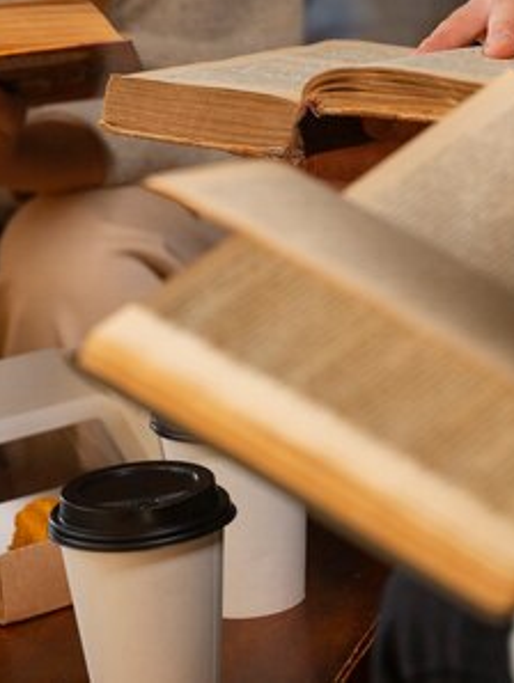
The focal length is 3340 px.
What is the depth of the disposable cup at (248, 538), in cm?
192.6
